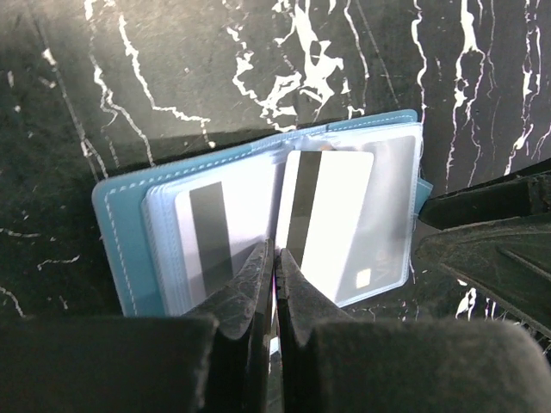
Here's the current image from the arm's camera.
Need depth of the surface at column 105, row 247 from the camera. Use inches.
5.2
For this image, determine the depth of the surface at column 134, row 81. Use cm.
12.6
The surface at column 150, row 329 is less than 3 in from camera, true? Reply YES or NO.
YES
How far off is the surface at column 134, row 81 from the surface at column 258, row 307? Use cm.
8.8
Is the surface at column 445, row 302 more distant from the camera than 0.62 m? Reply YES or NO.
NO
